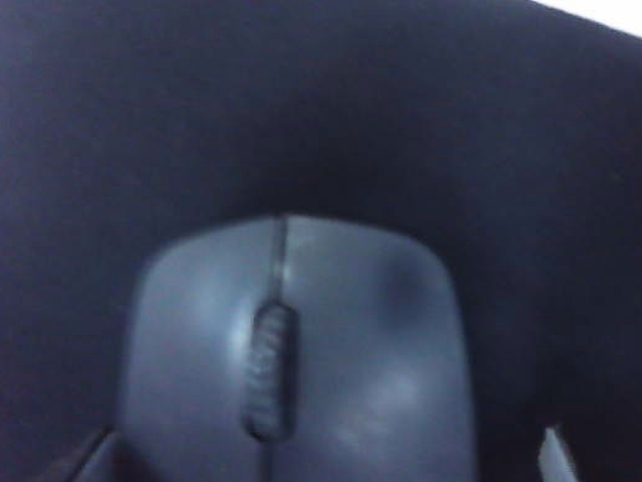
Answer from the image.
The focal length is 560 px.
Give the depth of the mouse at column 298, row 365 relative to the camera. In meters, please.
Approx. 0.090 metres
So if I just push forward from here, do I pass within 0.03 metres of the mouse at column 298, row 365? Yes or no?
Yes
